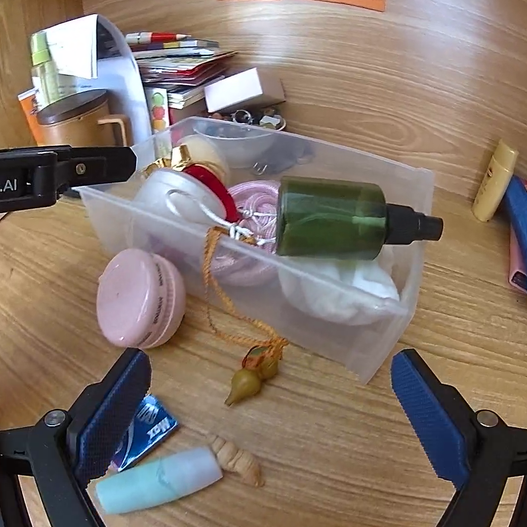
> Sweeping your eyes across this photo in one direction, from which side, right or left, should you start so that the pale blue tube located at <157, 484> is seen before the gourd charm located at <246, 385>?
Left
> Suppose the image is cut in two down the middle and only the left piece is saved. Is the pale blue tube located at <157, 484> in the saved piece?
Yes
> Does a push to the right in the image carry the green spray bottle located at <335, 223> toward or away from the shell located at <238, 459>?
Away from
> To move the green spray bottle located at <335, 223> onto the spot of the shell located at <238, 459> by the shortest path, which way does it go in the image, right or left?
Left
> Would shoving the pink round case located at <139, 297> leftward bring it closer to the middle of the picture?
No
